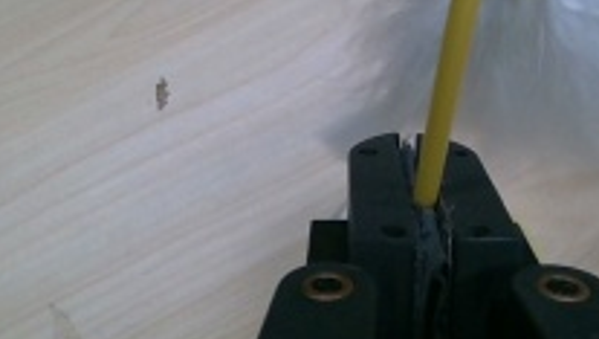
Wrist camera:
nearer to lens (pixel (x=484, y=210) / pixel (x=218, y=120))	pixel (x=484, y=210)
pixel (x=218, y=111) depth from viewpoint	29 cm
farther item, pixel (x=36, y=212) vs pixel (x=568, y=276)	pixel (x=36, y=212)
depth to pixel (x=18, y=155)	29 cm
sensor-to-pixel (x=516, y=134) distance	28 cm
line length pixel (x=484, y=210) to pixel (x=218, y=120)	21 cm
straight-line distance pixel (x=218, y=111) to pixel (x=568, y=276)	23 cm
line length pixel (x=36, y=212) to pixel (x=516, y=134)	22 cm
